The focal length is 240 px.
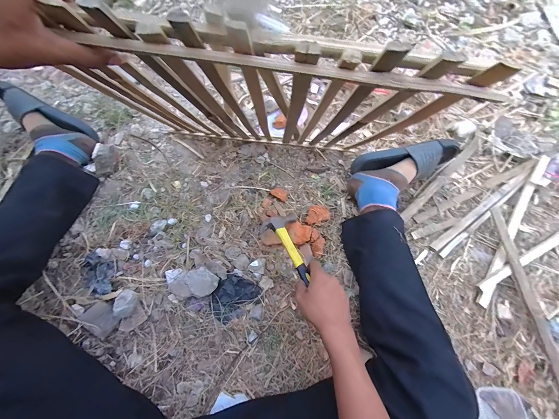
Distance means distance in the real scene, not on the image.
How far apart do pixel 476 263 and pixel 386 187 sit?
27.1cm

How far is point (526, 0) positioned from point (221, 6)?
1126 mm

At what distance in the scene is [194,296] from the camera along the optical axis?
0.527m

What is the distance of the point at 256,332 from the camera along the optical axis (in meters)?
0.496

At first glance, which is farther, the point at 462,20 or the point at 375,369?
the point at 462,20

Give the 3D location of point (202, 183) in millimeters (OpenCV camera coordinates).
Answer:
(-203, -69, 642)

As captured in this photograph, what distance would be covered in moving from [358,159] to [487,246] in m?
0.367

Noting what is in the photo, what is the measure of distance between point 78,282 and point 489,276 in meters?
0.910

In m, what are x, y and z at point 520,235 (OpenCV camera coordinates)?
(0.608, 0.065, 0.616)

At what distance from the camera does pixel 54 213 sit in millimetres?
504

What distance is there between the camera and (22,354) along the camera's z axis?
376 millimetres

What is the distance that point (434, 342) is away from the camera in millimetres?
348

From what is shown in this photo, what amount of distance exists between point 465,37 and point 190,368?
1.273 m

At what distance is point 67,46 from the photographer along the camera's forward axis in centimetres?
21.3

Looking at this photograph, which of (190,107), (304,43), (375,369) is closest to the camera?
(304,43)

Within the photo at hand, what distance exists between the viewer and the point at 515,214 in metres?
0.617

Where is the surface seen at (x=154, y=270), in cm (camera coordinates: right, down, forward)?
(-28.4, 13.8, 55.7)

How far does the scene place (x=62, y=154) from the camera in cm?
58.6

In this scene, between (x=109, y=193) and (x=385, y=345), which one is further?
(x=109, y=193)

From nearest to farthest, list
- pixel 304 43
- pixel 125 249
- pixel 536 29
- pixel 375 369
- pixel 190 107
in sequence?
pixel 304 43
pixel 375 369
pixel 125 249
pixel 190 107
pixel 536 29

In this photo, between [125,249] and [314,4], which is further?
[314,4]

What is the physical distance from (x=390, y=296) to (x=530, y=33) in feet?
3.700

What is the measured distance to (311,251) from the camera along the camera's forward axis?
57.0 cm
